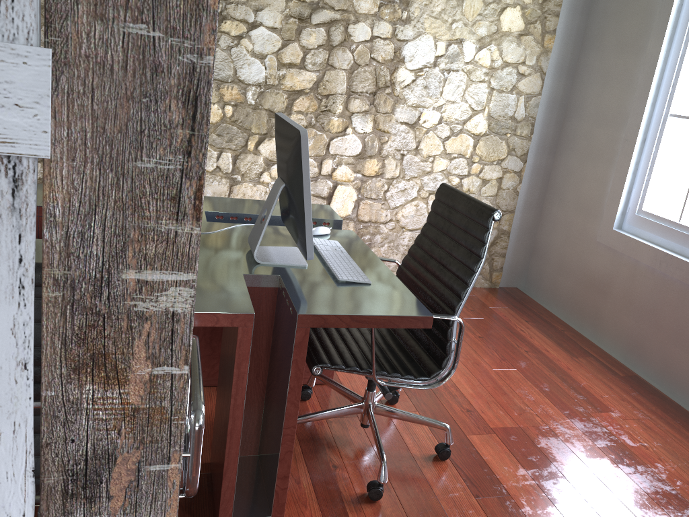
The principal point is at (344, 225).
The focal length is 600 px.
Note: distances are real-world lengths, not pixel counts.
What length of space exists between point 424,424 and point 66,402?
70.2 inches

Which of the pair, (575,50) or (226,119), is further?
(575,50)

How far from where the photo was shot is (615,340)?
358cm

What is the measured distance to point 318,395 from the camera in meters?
2.65

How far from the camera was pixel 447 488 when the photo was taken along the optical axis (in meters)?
2.17

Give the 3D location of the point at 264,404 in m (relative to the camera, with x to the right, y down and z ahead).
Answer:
(-0.28, 0.62, 2.06)

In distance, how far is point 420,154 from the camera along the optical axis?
154 inches

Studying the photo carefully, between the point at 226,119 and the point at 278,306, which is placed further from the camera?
the point at 226,119

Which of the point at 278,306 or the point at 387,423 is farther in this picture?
the point at 387,423

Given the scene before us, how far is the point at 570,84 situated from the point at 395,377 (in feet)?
9.51

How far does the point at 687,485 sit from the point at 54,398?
8.32ft

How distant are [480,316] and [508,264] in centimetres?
73

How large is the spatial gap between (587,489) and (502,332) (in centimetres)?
139

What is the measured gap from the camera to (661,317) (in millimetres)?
3259

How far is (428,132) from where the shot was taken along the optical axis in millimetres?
3894

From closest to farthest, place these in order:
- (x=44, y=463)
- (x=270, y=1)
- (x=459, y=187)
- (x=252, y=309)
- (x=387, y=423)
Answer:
(x=44, y=463) < (x=252, y=309) < (x=387, y=423) < (x=270, y=1) < (x=459, y=187)

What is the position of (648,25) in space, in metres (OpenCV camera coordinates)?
(1.77, -1.17, 3.47)

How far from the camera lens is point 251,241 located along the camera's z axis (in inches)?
82.5

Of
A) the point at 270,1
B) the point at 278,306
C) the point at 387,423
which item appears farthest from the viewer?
the point at 270,1

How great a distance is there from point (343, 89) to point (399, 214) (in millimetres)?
914

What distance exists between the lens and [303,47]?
3.52m

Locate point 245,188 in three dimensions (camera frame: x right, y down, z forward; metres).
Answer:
(-0.61, -0.23, 3.67)

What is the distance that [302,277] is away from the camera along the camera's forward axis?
1.96 meters
